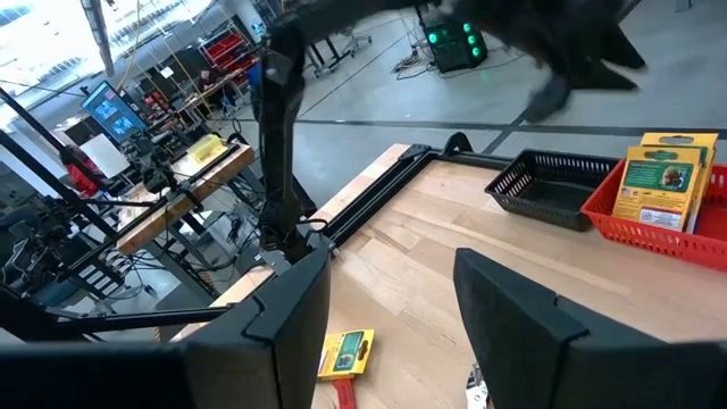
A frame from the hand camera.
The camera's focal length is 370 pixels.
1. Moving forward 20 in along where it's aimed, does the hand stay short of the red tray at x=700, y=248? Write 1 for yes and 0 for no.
0
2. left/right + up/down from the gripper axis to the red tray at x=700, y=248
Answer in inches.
13.1 to the right, 4.7 down
